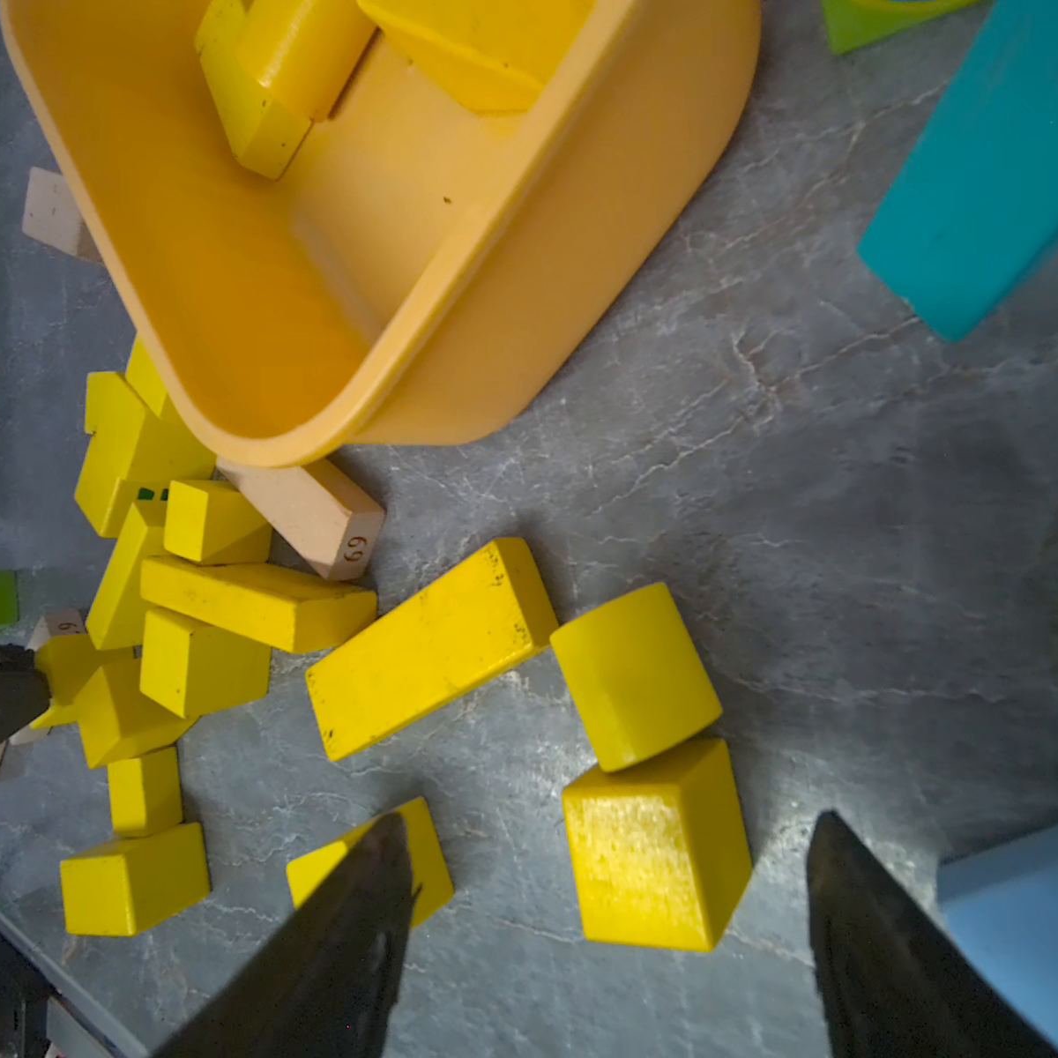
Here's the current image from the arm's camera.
(1) Who's closer to the camera, the plain tan wooden block @ (x=312, y=501) or the yellow block @ (x=477, y=622)?
A. the plain tan wooden block
B. the yellow block
Solution: B
(2) What is the direct line distance between the plain tan wooden block @ (x=312, y=501) and the yellow block @ (x=477, y=622)?
A. 15.7 cm
B. 32.2 cm
C. 7.7 cm
Solution: C
(3) Can you estimate how wide the yellow block @ (x=477, y=622) actually is in cm?
Solution: 3.0 cm
